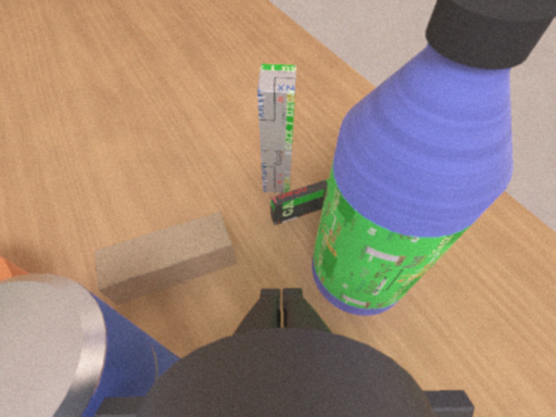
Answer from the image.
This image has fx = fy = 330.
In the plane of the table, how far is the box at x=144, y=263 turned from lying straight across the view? Roughly 21 deg
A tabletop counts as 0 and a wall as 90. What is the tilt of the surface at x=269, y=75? Roughly 0 deg
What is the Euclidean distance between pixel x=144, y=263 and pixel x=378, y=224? Roughly 15 centimetres
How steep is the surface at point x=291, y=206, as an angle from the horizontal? Roughly 90 deg
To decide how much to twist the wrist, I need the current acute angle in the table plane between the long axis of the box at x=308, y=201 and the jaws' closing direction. Roughly 21 deg
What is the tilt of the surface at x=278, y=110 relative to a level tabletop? Roughly 90 deg
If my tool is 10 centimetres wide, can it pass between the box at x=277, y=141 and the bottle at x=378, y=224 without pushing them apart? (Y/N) N
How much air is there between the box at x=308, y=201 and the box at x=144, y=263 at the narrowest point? Roughly 4 centimetres
